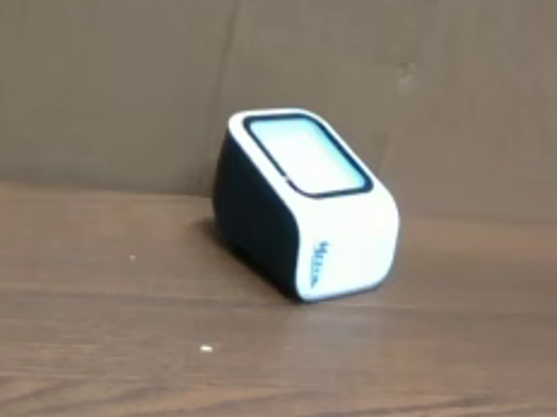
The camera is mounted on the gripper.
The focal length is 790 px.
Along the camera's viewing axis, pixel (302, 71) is 63 cm out.
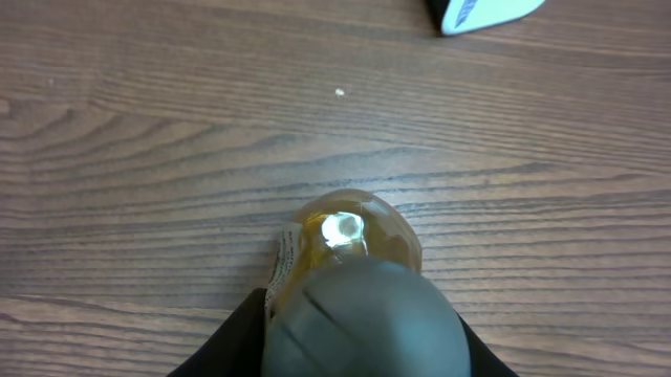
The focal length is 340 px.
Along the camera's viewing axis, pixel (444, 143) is 24 cm out.
